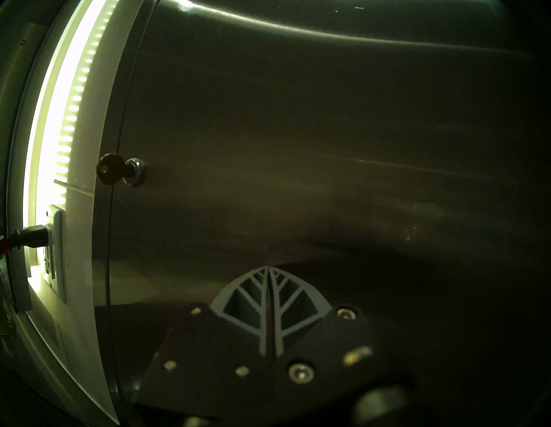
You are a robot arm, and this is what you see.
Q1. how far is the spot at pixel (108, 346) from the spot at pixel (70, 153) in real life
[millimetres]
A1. 206 mm

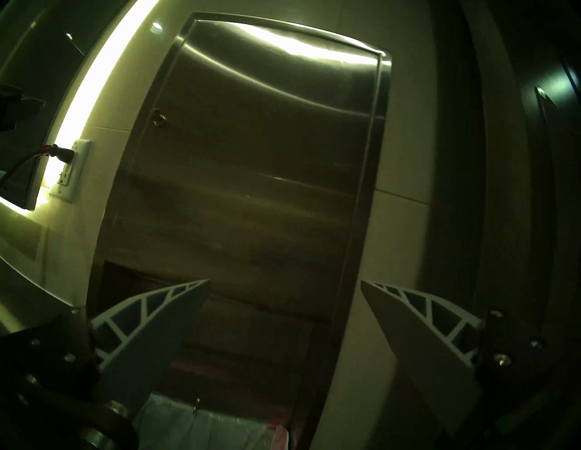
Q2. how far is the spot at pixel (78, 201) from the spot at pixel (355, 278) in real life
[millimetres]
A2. 507 mm

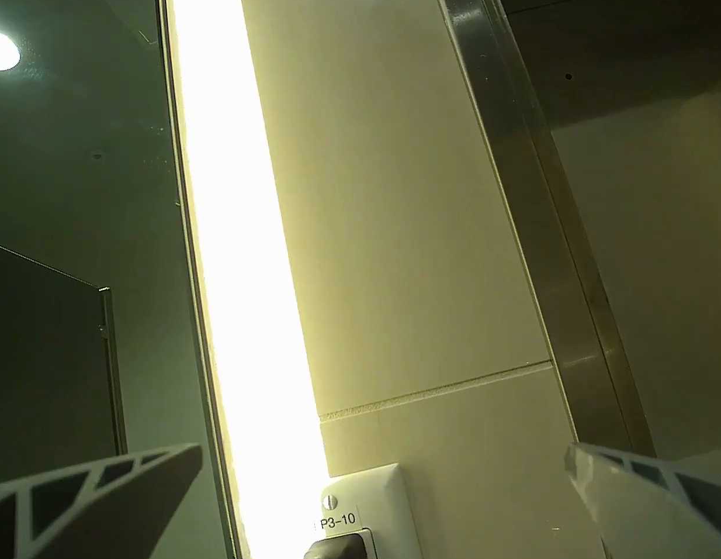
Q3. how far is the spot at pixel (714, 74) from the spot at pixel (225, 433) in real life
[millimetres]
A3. 332 mm

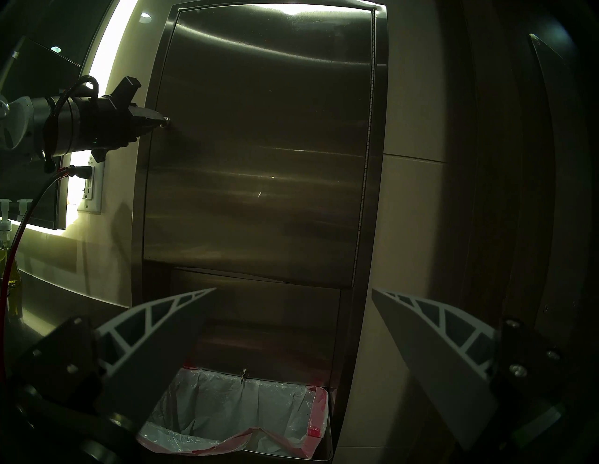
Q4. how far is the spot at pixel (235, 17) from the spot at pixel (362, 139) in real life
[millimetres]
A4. 336 mm

